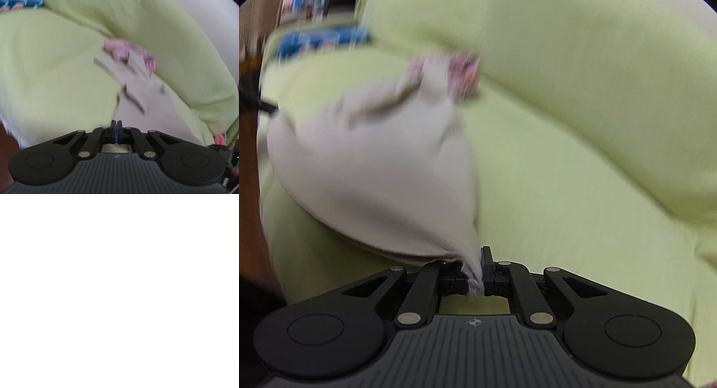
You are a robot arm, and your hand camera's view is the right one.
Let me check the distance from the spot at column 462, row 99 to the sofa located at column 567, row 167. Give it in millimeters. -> 237 millimeters
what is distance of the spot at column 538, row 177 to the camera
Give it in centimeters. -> 27.1 centimeters
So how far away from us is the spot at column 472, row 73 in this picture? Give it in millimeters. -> 389 millimeters
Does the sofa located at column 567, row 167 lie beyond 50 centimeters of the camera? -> no
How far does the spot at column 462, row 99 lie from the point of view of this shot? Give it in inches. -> 15.7 inches
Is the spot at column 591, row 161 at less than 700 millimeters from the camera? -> yes
